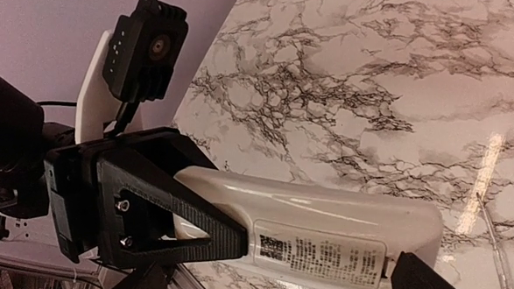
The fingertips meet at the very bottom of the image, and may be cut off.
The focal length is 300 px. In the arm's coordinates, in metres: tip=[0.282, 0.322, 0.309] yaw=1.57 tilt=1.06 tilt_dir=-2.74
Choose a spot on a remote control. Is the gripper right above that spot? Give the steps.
Remote control: at (333, 223)
Going straight down, the gripper lands at: (316, 273)
Gap right in the image ≈ 0.011 m
Gap up in the image ≈ 0.020 m
Image right, in the arm's axes = (cos(yaw), sin(yaw)) = (cos(1.57), sin(1.57)) = (0.001, 1.000)
Image up, in the arm's axes = (-sin(yaw), cos(yaw)) = (-1.000, 0.001)
Move = gap right · image right + gap up · image up = 0.011 · (0.001, 1.000) + 0.020 · (-1.000, 0.001) = (-0.020, 0.011) m
Goal = tip + move = (0.282, 0.322) + (-0.020, 0.011) = (0.262, 0.333) m
Length of the move = √((-0.020)² + 0.011²) = 0.023 m
Lined up (within 0.02 m)? 0.023 ≥ 0.02, so no
